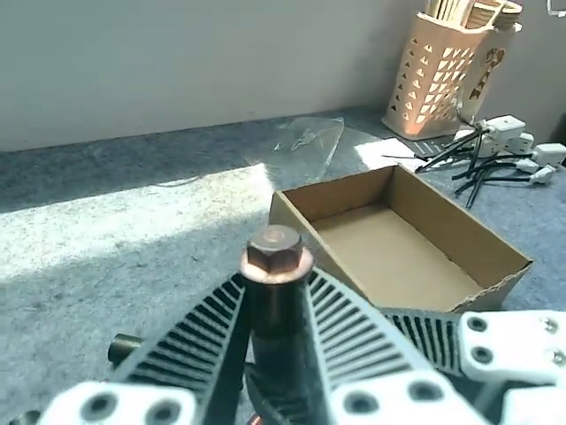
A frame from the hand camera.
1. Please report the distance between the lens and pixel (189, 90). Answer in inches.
Its depth is about 18.6 inches.
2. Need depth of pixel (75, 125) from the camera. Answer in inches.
I'd estimate 16.9 inches.
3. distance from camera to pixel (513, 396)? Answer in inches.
Somewhere near 3.7 inches.
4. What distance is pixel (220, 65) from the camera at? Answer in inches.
Depth: 18.7 inches.
